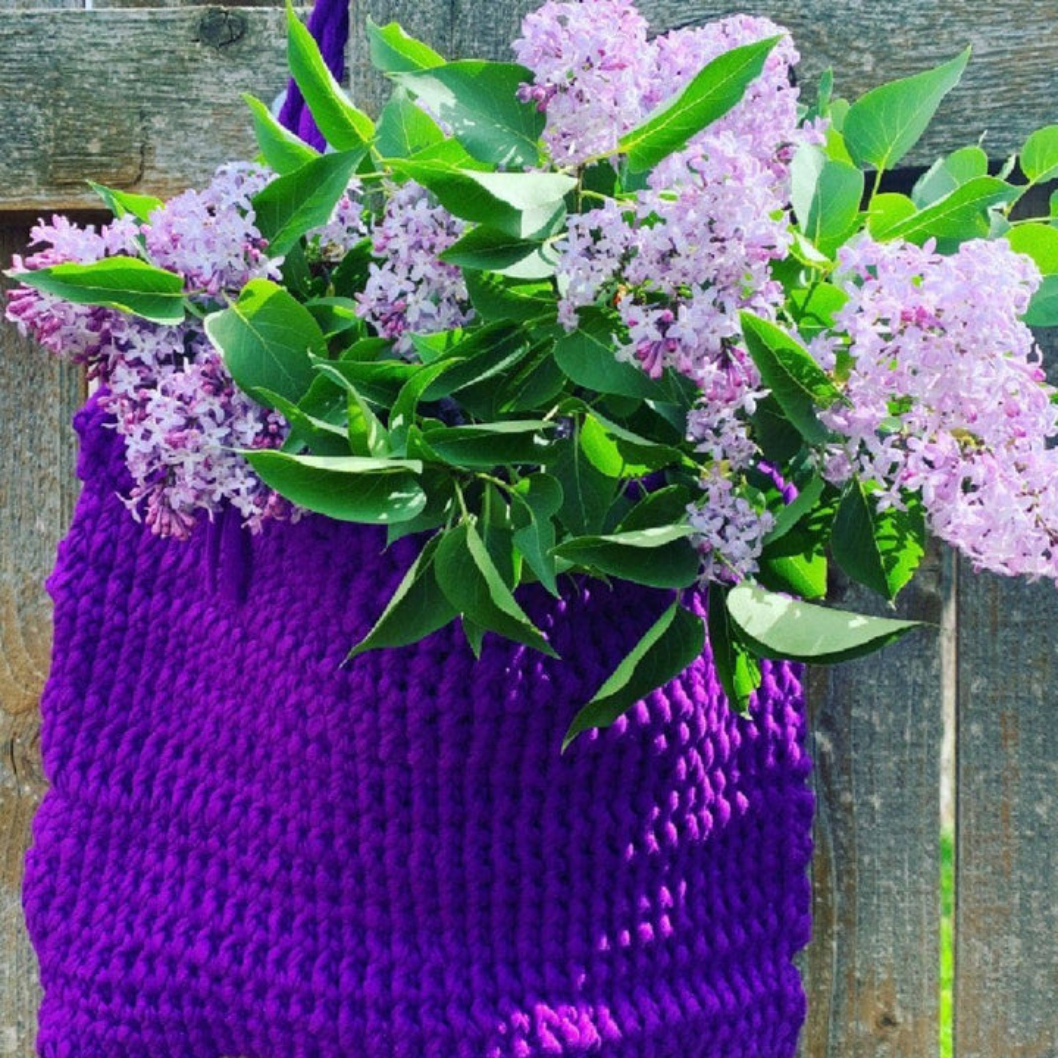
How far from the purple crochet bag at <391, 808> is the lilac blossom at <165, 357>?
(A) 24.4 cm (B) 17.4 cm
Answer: (A) 24.4 cm
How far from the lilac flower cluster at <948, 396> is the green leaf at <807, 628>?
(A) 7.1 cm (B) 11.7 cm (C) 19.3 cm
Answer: (B) 11.7 cm
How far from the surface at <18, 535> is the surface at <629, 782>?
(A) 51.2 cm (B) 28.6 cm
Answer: (A) 51.2 cm
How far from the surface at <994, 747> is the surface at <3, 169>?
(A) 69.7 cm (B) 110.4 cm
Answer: (A) 69.7 cm
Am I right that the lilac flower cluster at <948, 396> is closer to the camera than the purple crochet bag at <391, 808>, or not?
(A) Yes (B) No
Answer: (A) Yes
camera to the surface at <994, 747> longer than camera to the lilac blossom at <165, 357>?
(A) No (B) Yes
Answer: (B) Yes
